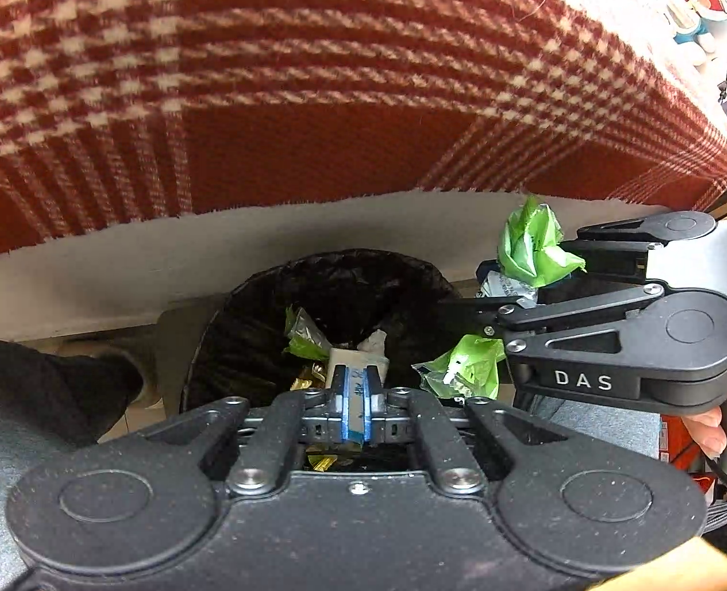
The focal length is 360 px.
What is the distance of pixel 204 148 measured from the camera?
0.114 m

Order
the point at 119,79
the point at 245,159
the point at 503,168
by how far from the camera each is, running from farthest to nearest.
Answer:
the point at 503,168 > the point at 245,159 > the point at 119,79

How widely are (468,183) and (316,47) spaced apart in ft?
0.448

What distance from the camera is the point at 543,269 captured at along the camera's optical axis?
14.7 cm

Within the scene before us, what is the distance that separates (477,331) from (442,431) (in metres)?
0.090

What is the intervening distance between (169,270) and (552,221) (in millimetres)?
363

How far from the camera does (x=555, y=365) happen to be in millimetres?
111

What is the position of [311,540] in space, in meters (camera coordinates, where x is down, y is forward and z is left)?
(0.038, 0.046, 0.008)

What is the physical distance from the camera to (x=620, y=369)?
8.7cm

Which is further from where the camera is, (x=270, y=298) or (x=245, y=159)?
(x=270, y=298)

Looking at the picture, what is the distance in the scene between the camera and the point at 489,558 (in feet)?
0.136

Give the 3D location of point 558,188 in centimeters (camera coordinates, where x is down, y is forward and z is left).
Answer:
(-8.0, 23.4, -14.7)

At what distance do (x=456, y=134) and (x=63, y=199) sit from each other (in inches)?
6.86

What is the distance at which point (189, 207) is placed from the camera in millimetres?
149

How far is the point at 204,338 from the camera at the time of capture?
0.243 m

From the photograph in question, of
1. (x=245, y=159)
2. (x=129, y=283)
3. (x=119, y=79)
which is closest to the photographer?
(x=119, y=79)

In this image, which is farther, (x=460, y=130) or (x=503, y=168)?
(x=503, y=168)

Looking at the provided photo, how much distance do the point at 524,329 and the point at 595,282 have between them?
0.204 feet

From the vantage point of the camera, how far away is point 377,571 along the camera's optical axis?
0.132 ft

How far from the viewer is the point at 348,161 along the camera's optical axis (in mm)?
152

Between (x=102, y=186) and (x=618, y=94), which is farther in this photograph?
(x=618, y=94)

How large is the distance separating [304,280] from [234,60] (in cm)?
23.3

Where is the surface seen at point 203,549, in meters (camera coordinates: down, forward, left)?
(0.040, 0.042, 0.025)
